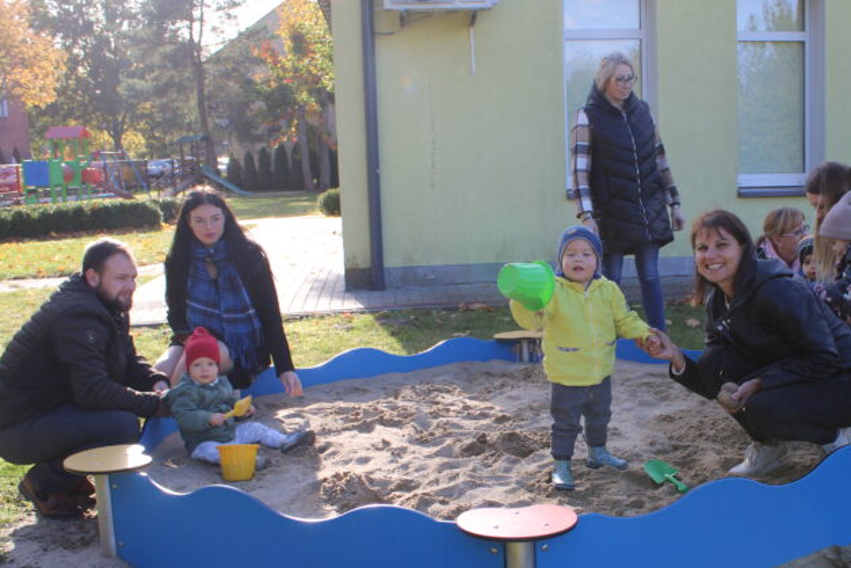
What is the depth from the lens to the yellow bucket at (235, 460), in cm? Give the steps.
Edges: (218, 462), (258, 462)
Actual size across the line of sight ~ 17.7 cm
Size in pixels = 258 - 218 = 40 px
Focal length ~ 1020 px
Distance = focal length * actual size / size in pixels = 1020 * 17.7 / 40 = 451.4 cm
